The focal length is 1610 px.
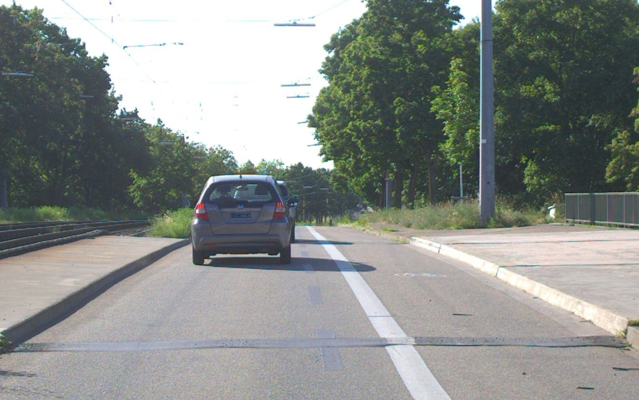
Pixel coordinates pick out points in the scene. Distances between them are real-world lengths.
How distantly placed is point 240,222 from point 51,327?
10.4 m

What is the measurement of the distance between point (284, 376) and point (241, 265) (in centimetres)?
1450

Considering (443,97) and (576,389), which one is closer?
(576,389)

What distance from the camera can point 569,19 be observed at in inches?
2491

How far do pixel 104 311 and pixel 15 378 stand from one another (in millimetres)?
5843

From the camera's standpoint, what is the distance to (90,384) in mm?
11542

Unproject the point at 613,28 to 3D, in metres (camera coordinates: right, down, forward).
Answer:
(11.45, -6.63, 62.99)

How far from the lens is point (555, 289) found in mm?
19735

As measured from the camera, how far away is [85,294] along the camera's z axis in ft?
60.4

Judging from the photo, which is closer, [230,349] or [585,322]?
[230,349]

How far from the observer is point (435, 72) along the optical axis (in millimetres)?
68211

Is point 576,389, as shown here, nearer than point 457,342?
Yes

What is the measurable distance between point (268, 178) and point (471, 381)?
579 inches

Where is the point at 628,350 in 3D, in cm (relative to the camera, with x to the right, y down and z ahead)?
(272, 132, 1422)

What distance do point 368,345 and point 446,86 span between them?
54.3m

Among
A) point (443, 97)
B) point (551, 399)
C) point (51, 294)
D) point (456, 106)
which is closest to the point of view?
point (551, 399)

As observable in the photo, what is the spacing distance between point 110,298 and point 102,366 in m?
6.58

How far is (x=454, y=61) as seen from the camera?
224 ft

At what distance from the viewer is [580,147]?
61.8m

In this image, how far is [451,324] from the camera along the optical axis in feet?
52.6

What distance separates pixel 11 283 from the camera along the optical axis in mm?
19497

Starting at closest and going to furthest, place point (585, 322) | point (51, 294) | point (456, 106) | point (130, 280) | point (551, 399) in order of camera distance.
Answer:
1. point (551, 399)
2. point (585, 322)
3. point (51, 294)
4. point (130, 280)
5. point (456, 106)

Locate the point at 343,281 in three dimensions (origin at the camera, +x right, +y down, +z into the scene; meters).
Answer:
(0.33, 1.13, 22.43)
